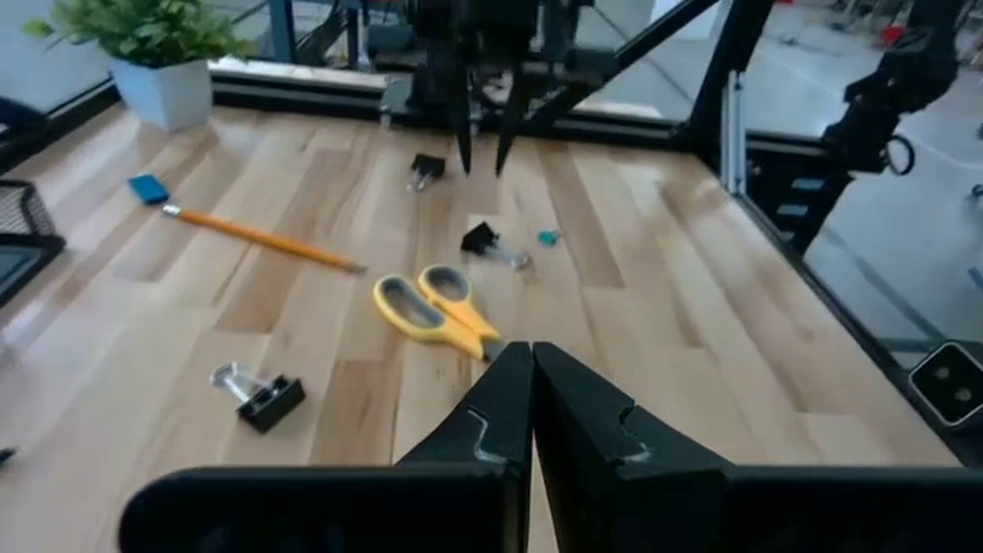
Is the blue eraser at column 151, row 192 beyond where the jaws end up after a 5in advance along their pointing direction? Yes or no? yes
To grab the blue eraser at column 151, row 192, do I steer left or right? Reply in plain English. Compared with the jaws, the blue eraser at column 151, row 192 is off to the left.
